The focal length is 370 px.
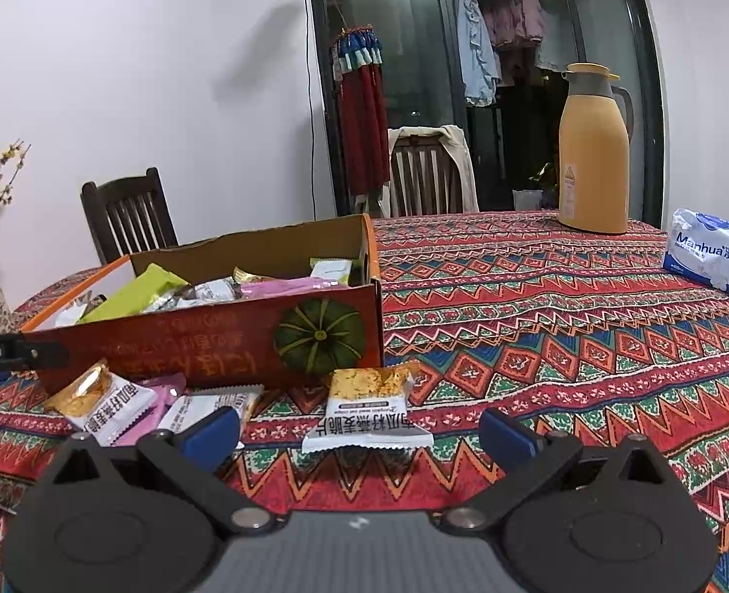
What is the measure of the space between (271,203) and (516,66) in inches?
96.05

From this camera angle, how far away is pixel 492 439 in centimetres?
11.4

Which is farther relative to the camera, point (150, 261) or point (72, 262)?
point (72, 262)

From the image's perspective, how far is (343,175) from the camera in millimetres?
1683

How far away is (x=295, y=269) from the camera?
431 millimetres

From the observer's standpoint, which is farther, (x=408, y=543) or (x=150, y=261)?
(x=150, y=261)

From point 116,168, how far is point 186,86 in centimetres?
72.5

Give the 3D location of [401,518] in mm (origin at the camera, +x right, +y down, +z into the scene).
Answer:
(7, 38, 54)

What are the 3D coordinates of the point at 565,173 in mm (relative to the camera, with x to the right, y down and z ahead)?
(353, -223, 555)

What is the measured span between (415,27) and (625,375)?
86.29 inches

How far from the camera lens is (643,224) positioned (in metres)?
0.598

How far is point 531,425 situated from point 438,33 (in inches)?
87.51

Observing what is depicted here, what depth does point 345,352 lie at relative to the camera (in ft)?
0.744

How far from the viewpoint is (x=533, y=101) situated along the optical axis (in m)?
2.979

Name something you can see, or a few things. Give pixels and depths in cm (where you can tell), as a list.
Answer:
- white-and-gold oat-crisp packet (366, 414): 17.2 cm
- tissue pack (710, 251)
- yellow thermos jug (593, 154): 49.2 cm

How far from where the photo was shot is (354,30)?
4.130 ft

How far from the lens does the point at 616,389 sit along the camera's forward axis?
19.2cm

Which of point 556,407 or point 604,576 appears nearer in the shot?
point 604,576
